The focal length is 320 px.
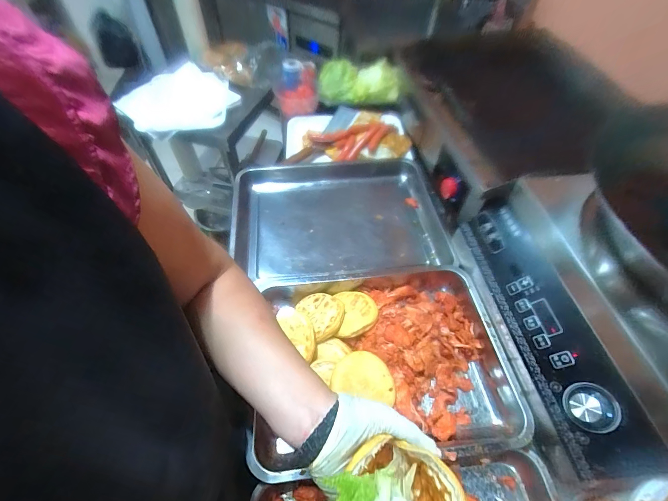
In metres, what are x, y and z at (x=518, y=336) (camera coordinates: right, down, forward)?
(0.279, 0.131, 0.483)

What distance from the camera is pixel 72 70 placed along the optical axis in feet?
0.606

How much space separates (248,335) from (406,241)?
1.605 feet

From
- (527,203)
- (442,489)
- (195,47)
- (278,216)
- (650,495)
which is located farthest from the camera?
(195,47)

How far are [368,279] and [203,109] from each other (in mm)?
1061

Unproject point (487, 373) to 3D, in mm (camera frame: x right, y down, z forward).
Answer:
(263, 211, 544)

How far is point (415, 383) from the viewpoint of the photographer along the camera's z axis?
494 millimetres

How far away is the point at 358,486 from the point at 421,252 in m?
0.520

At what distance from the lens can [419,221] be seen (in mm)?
782

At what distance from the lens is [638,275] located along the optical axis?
17.80 inches

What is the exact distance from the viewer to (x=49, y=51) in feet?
0.596

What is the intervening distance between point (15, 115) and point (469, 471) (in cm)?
59.4

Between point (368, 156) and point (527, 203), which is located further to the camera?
point (368, 156)

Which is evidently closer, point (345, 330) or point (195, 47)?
point (345, 330)

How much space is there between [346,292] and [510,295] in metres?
0.271

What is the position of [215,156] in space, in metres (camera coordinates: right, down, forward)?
(-0.496, -0.392, 1.315)

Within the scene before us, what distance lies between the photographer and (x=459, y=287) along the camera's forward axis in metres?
0.618

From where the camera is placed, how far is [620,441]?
37.1 centimetres

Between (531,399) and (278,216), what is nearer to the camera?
(531,399)

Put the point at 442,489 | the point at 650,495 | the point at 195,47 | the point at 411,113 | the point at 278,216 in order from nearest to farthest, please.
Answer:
the point at 442,489, the point at 650,495, the point at 278,216, the point at 411,113, the point at 195,47

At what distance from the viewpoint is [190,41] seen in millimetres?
1208

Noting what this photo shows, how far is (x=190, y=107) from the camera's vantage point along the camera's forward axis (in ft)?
4.201

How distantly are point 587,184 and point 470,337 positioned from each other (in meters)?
0.350
